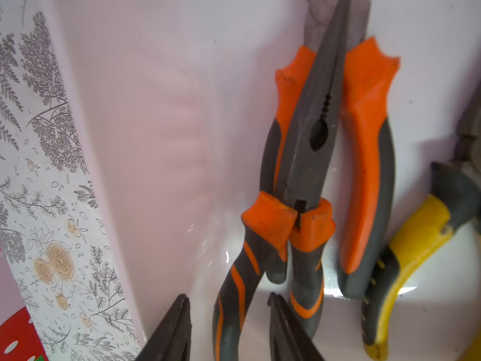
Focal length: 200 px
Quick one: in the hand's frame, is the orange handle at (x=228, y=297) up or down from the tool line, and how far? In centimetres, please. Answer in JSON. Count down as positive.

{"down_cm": -0.9}

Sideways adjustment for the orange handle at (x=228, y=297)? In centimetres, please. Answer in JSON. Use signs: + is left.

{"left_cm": 0.3}

